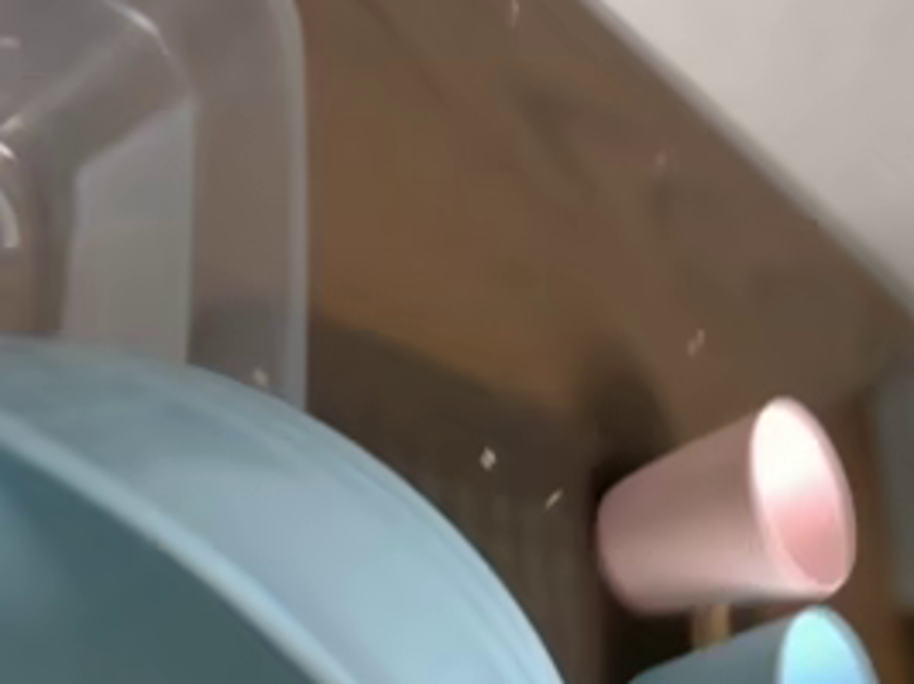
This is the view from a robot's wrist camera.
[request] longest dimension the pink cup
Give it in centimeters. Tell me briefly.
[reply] About 10.5 cm, I think.
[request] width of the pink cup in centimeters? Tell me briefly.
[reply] About 6.6 cm.
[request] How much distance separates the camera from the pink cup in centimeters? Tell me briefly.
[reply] 41.0 cm or so.
